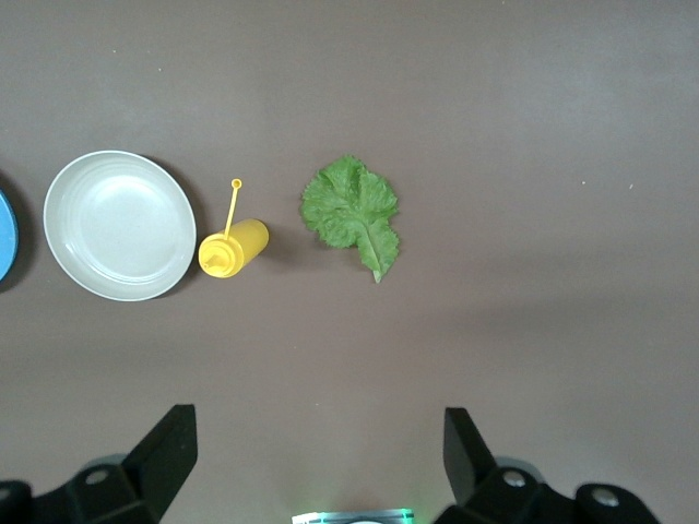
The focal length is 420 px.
Best lateral move for the gripper to clear the yellow plastic squeeze bottle: right.
The side of the image the yellow plastic squeeze bottle must move toward to reach the lettuce leaf is the right.
Gripper direction (vertical, image) to get away from the yellow plastic squeeze bottle: down.
